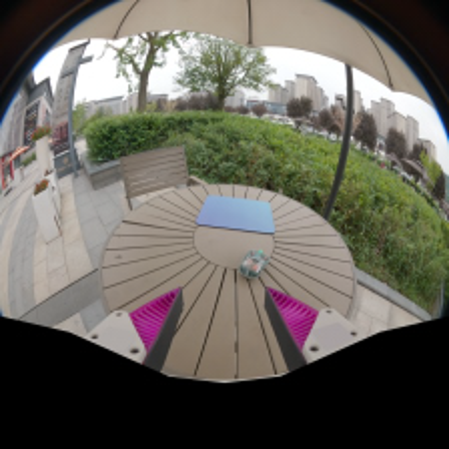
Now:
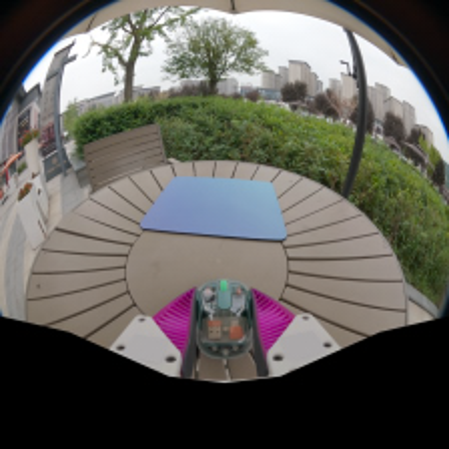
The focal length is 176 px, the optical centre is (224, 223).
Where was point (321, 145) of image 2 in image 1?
[316, 168]
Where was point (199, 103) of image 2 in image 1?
[209, 119]
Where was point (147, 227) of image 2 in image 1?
[200, 223]
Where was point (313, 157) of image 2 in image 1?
[308, 178]
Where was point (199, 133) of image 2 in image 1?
[209, 149]
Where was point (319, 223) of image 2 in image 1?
[295, 227]
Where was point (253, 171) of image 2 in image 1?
[258, 194]
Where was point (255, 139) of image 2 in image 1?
[259, 160]
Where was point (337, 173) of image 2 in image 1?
[327, 193]
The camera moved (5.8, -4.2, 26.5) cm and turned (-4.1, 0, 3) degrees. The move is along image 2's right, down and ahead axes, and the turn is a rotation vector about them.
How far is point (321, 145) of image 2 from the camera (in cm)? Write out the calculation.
Same point in image 1: (316, 168)
Lens distortion: too large to triangulate
Depth ≈ 131.0 cm
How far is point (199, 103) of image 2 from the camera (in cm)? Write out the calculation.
Same point in image 1: (209, 119)
Lens distortion: too large to triangulate
Depth ≈ 293.2 cm
